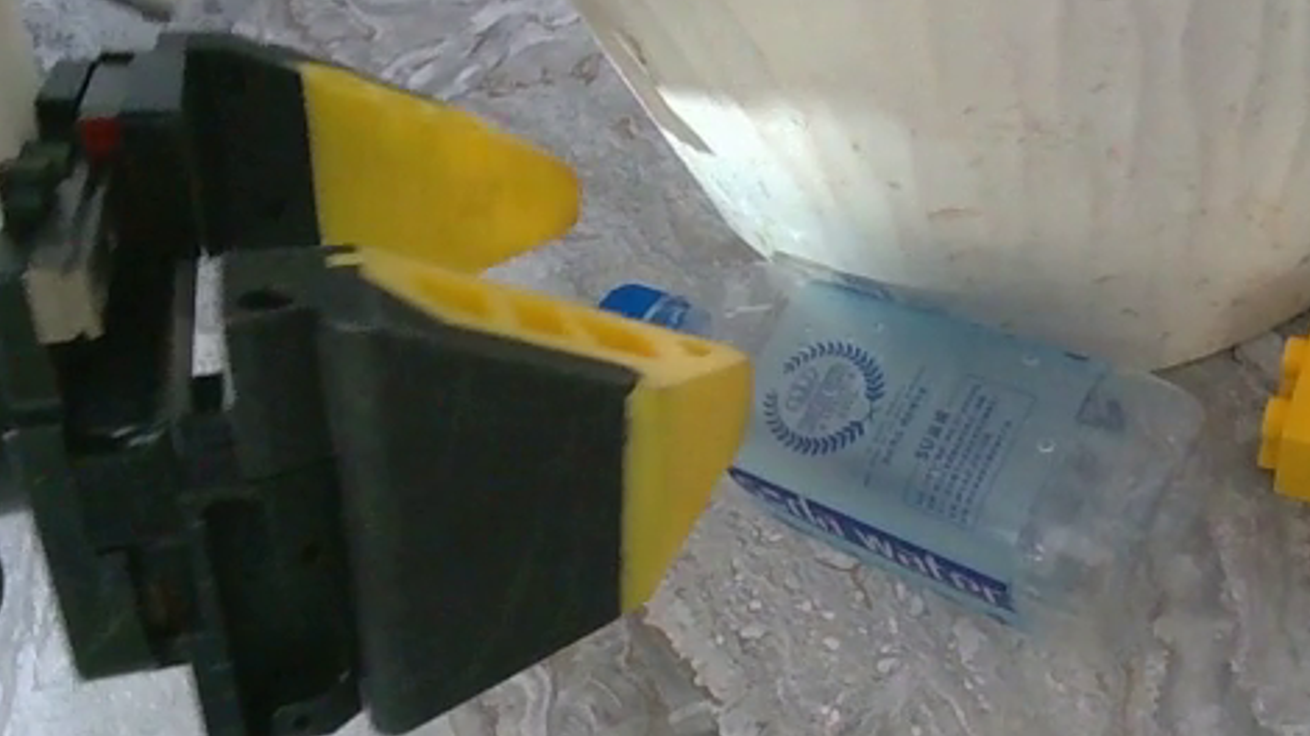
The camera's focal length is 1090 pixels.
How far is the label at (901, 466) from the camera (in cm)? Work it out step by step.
True size ≈ 5.9 cm
Edge pixels: (862, 557), (964, 325)
Size in pixels = √((964 − 862)² + (557 − 325)²) = 253 px
Depth = focal length × true size / size in pixels = 1090 × 5.9 / 253 = 25.4 cm
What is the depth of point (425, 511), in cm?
12.8
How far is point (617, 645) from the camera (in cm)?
30.5
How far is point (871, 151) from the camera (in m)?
0.21
